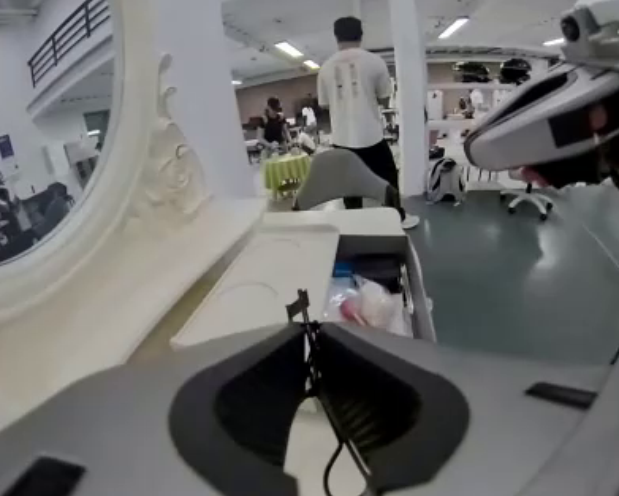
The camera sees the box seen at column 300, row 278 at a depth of 29.0 centimeters.
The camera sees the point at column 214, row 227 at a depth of 40.8 centimeters.
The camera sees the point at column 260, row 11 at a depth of 208.0 centimeters.
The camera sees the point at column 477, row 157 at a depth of 12.8 centimeters.
